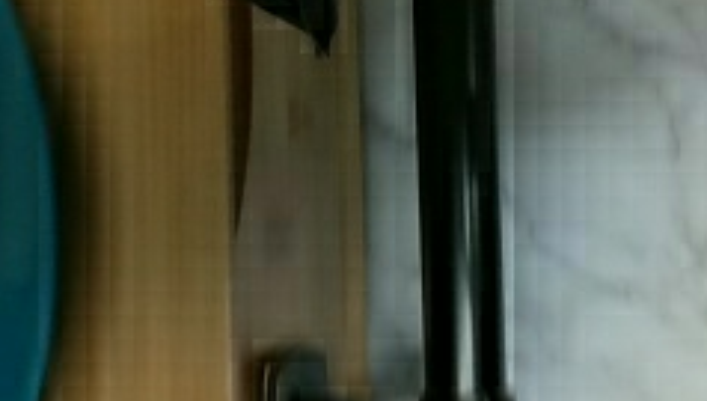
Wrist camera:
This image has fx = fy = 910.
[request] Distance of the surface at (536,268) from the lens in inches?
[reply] 12.4in
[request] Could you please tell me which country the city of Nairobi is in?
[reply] Kenya
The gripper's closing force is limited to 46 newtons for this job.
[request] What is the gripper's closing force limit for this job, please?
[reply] 46 newtons
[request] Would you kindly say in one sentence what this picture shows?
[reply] It shows a blurry close-up of wood-like and marble-like surfaces with a shiny dark upright bar between them and a curved coloured object at one side.
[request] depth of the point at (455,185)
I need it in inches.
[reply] 9.2in
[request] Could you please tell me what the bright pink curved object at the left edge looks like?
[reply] It's teal, not pink.
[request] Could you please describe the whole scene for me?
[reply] The view is a blurry close-up with a teal curved object at the left edge, next to a tan, wood-like surface. A glossy black bar runs from top to bottom right of the middle, and a pale, marble-like surface with faint grey veins fills the right side. Small dark parts also show near the top and bottom.
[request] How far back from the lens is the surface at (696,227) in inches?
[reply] 12.0in
